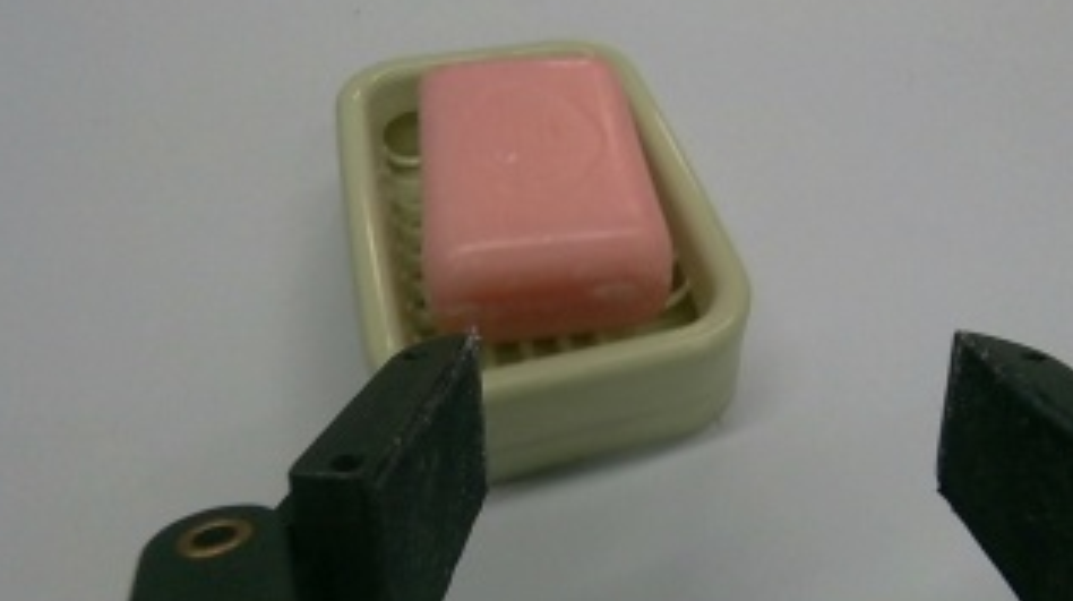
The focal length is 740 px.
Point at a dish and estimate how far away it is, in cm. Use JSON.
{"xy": [595, 392], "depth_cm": 15.4}
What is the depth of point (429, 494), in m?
0.08
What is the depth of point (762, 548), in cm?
16.1
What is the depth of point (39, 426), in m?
0.17
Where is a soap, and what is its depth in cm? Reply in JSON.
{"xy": [541, 188], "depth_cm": 16.3}
